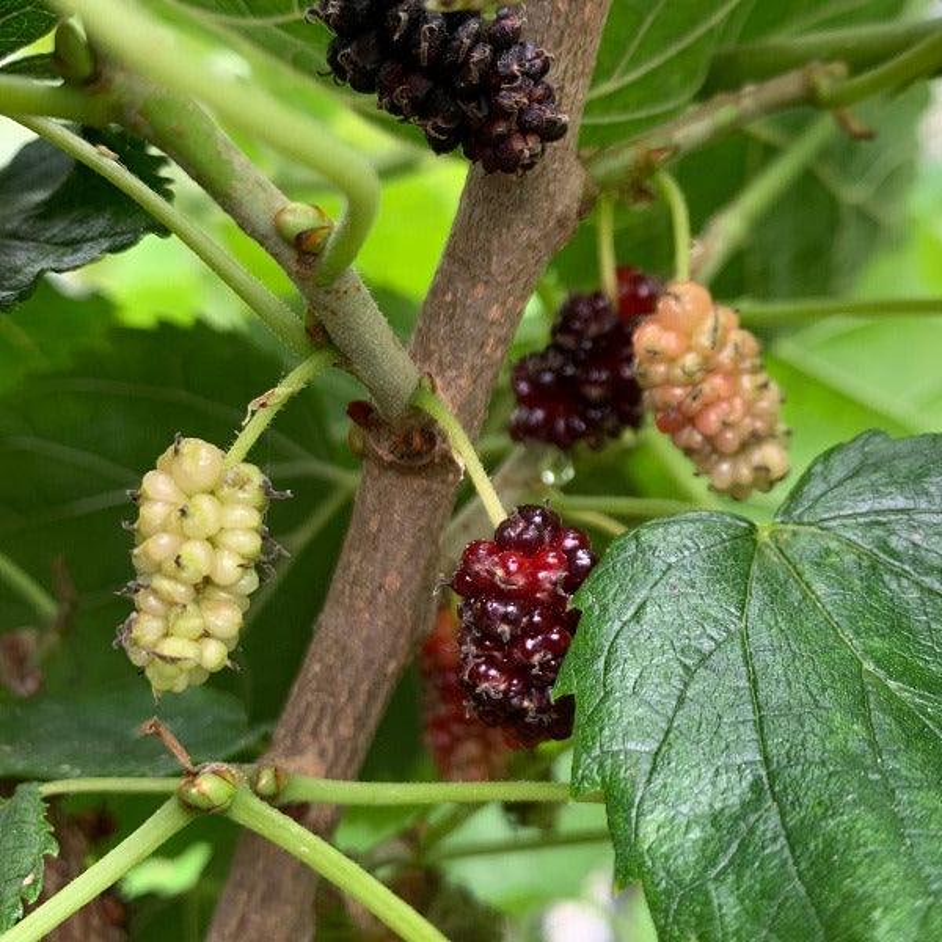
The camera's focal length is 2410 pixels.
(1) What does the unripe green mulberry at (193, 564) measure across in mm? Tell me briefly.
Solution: Just about 12 millimetres.
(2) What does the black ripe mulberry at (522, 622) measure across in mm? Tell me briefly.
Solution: Just about 11 millimetres.
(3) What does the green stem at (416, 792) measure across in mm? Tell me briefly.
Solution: Just about 2 millimetres.
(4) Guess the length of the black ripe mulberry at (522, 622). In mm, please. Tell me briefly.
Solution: Roughly 22 millimetres at its longest.
